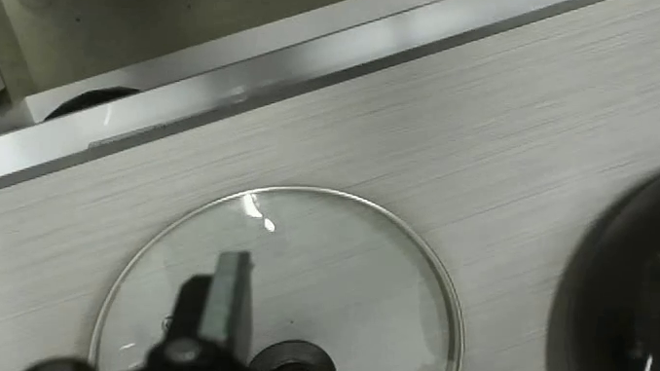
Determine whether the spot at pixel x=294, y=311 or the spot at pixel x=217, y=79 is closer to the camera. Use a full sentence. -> Measured from the camera, the closer of the spot at pixel x=294, y=311 and the spot at pixel x=217, y=79 is the spot at pixel x=294, y=311.
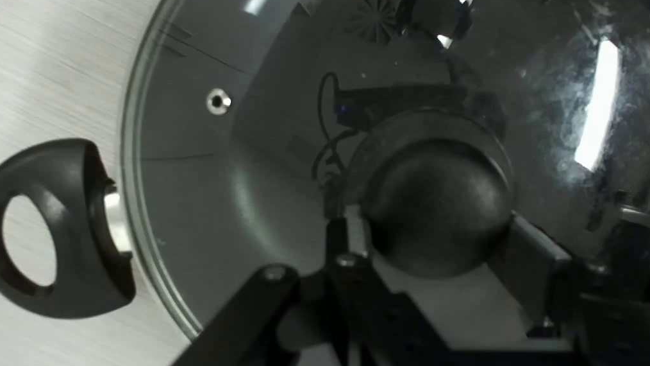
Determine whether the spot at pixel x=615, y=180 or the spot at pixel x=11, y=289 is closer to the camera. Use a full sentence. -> Measured from the camera, the closer of the spot at pixel x=615, y=180 and the spot at pixel x=11, y=289 is the spot at pixel x=615, y=180.
